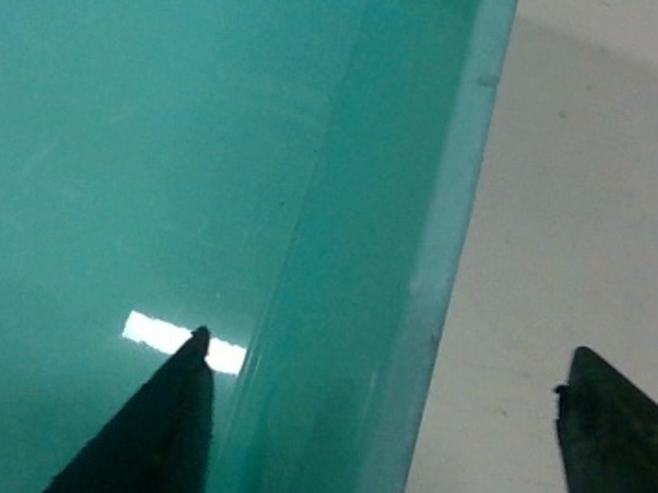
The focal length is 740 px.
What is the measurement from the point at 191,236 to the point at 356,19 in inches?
2.64

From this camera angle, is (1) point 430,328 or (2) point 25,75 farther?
(2) point 25,75

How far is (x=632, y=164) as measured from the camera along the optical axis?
186 millimetres

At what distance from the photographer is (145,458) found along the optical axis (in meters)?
0.077

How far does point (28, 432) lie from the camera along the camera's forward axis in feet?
0.477

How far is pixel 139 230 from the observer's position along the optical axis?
6.23 inches

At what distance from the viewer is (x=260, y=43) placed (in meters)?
0.173

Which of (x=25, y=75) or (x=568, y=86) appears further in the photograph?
(x=568, y=86)

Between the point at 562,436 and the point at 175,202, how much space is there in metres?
0.095

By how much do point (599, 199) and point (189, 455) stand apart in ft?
0.423

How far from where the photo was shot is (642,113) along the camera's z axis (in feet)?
0.628

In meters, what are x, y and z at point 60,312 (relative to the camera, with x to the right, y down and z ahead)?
(-0.055, 0.013, 0.152)

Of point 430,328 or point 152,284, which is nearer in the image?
point 430,328

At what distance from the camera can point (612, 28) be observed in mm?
198

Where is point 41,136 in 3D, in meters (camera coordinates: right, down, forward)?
(-0.063, -0.024, 0.160)

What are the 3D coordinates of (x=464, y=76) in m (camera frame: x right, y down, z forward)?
(0.013, -0.016, 0.069)

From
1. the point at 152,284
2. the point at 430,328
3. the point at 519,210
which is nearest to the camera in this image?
the point at 430,328

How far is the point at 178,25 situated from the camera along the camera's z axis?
17.1 centimetres

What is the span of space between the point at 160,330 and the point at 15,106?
6.0cm

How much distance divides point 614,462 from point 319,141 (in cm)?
10.3

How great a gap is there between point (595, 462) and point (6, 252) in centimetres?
11.9

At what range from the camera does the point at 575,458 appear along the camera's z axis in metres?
0.094

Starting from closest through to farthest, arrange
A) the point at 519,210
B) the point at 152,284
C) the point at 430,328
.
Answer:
the point at 430,328 < the point at 152,284 < the point at 519,210
